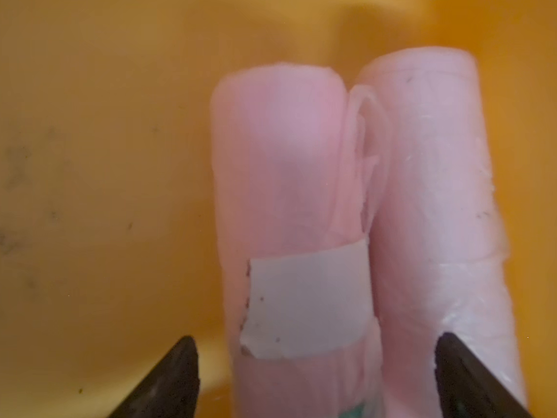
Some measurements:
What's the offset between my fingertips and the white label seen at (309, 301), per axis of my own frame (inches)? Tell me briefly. Estimate: 0.1 in to the left, 0.8 in up and 0.0 in back.
